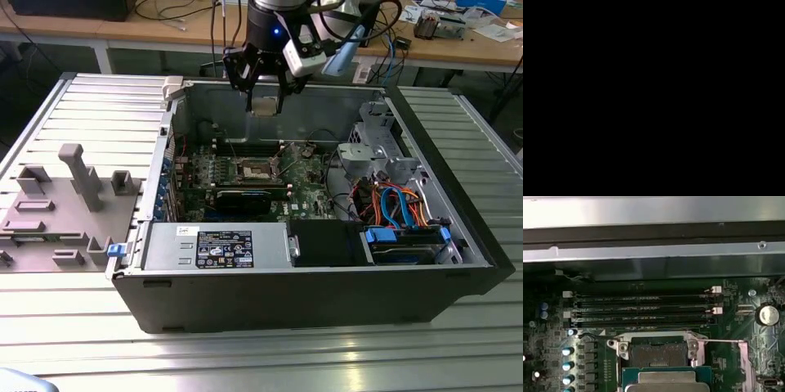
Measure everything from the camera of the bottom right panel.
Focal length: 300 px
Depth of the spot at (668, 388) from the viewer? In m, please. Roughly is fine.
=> 0.15
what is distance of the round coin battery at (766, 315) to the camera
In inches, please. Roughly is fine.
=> 12
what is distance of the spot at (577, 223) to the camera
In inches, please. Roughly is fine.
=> 13
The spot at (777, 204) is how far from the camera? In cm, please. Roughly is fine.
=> 34
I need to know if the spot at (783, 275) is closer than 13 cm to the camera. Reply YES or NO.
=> NO
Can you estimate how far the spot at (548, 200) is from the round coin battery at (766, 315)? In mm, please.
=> 268
